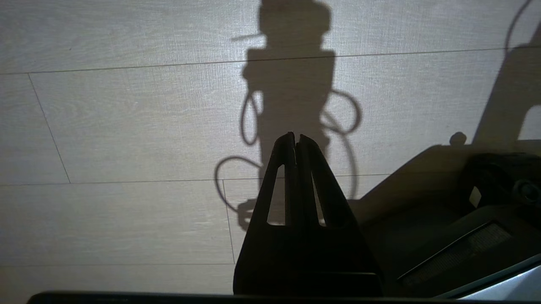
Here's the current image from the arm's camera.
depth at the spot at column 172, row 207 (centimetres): 51.7
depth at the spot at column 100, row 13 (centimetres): 39.0
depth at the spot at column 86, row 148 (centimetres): 47.7
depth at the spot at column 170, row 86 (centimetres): 42.8
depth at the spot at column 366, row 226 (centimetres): 50.8
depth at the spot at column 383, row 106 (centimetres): 42.9
